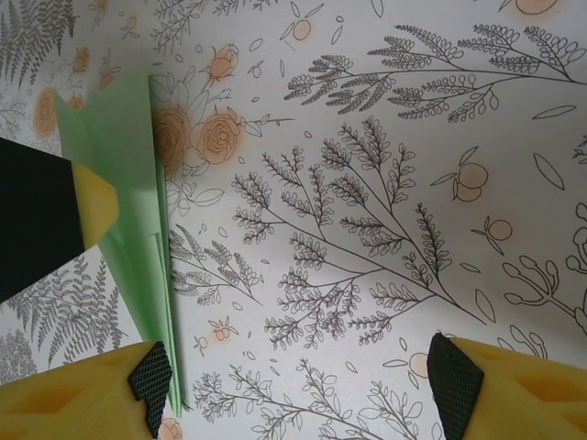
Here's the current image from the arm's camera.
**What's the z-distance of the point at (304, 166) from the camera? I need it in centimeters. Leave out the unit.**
15.7

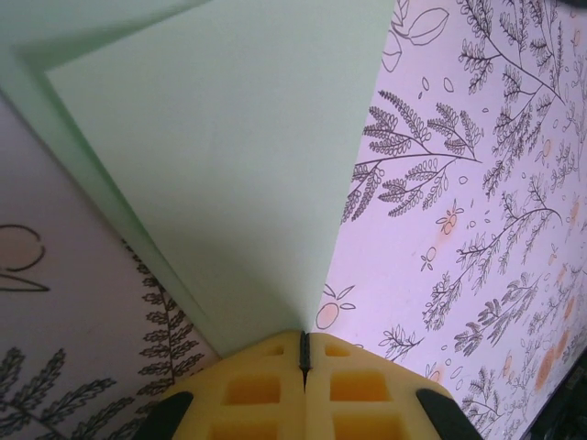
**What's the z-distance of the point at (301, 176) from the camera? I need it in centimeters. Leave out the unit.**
8.5

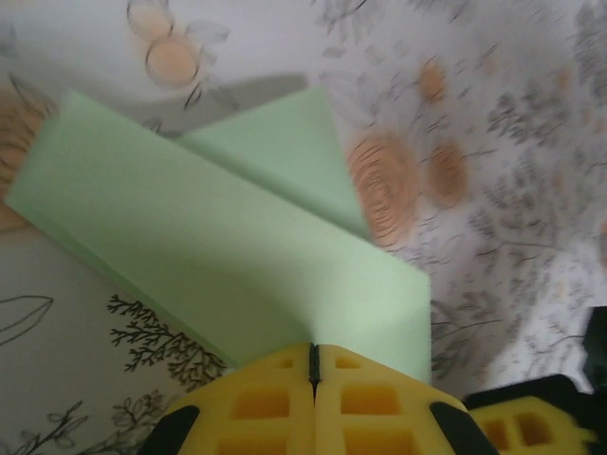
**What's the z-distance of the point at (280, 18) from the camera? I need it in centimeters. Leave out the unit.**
10.5

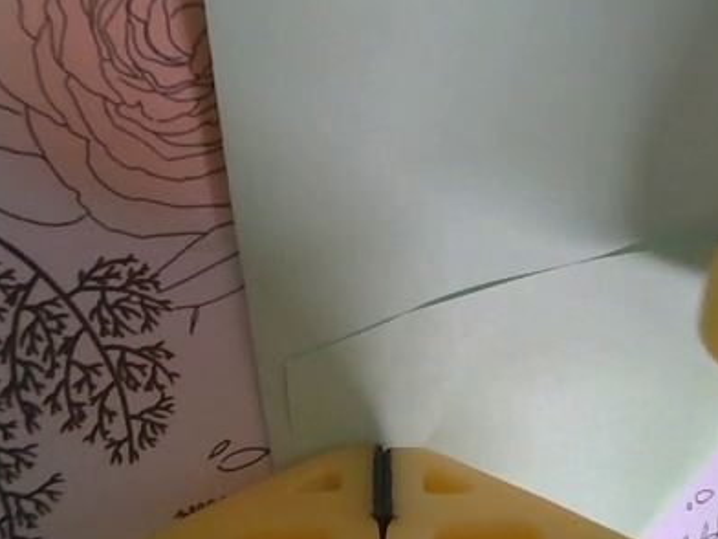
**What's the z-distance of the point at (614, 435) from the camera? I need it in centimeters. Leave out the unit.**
11.7

